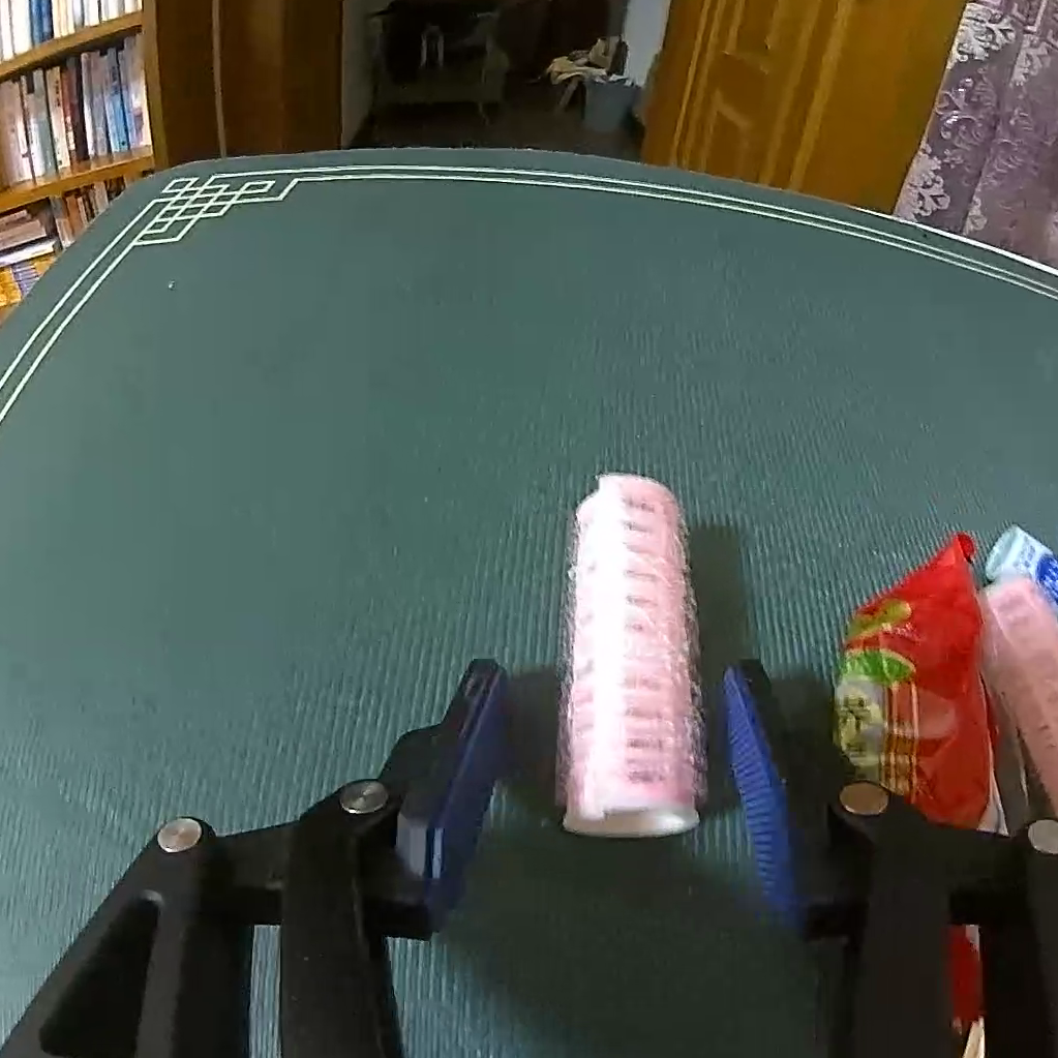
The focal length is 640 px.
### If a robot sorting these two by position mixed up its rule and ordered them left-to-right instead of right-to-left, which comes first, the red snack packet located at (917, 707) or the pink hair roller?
the pink hair roller

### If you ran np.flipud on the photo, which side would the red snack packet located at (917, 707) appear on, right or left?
right

